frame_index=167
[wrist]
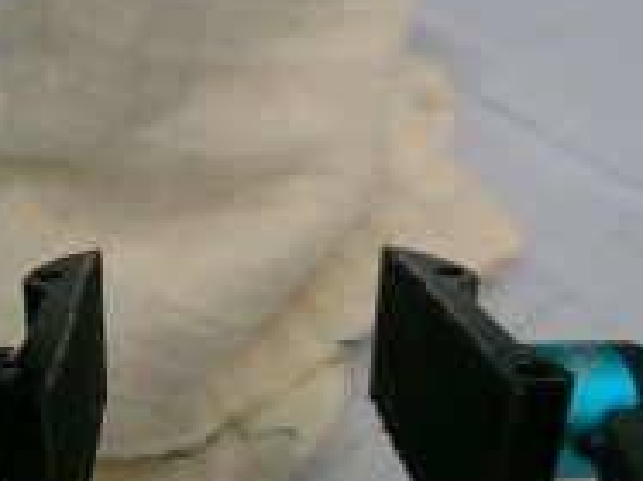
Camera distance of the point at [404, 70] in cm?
20.3 cm

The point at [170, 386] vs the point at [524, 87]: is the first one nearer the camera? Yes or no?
yes

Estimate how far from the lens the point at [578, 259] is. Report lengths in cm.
17.0 cm

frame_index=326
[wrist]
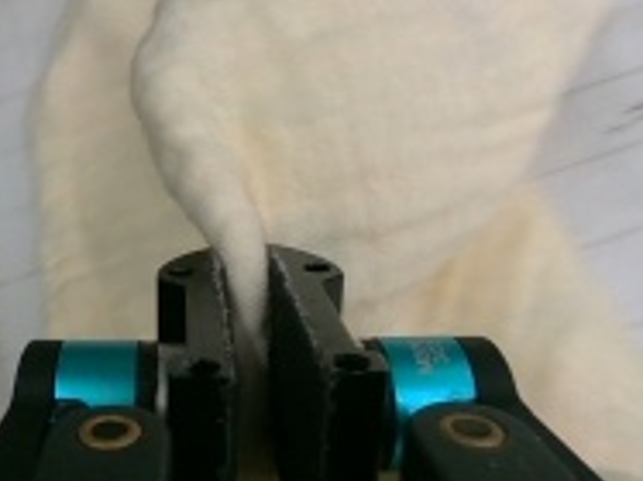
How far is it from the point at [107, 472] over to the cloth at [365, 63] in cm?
12.6 cm

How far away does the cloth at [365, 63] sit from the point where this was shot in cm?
16.9 cm

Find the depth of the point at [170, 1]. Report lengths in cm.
17.3 cm

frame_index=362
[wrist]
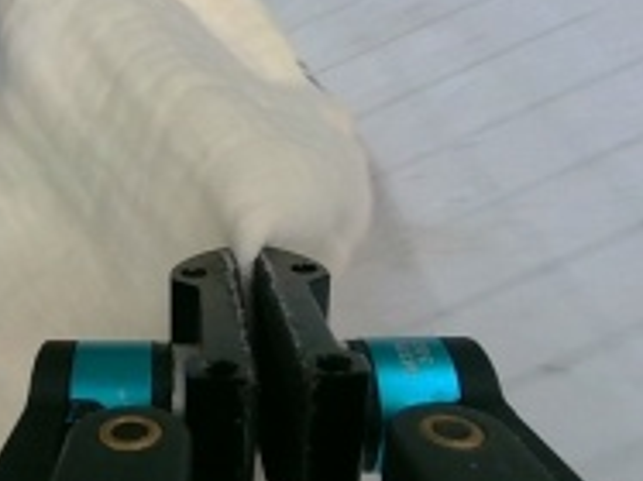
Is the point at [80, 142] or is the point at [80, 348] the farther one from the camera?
the point at [80, 142]

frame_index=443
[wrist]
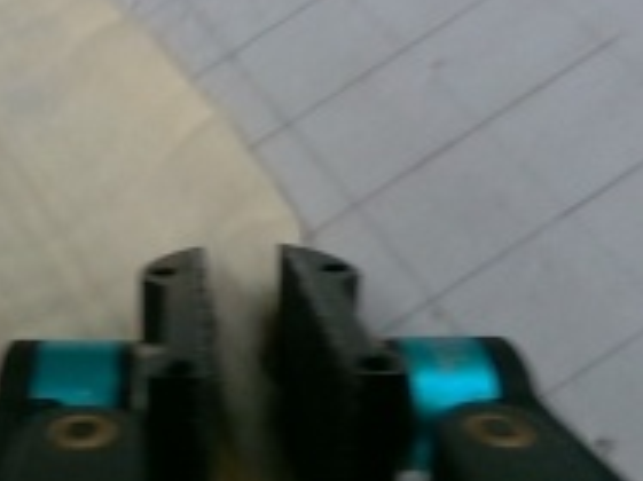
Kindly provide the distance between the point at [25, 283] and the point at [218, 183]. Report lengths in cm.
3.3 cm

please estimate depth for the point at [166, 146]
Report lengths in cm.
11.7 cm

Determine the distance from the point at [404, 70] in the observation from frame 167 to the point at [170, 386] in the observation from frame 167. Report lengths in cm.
10.8 cm

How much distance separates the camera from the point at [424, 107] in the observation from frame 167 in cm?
19.7 cm

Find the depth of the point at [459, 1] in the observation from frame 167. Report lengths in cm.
22.7 cm

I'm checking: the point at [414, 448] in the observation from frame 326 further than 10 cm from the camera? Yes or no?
no

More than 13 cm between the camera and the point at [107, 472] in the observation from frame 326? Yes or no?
no

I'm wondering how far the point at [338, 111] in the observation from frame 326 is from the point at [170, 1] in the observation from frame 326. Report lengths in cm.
4.9 cm

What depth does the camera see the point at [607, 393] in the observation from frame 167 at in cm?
8.0 cm

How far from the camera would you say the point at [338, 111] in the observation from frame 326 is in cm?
16.3 cm

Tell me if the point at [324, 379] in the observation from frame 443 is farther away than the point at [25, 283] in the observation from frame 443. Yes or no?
no

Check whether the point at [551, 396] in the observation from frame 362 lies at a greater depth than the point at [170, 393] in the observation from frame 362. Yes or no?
yes

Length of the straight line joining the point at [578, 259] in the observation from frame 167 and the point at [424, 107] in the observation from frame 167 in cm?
5.4 cm

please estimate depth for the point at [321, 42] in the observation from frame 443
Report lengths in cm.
13.8 cm

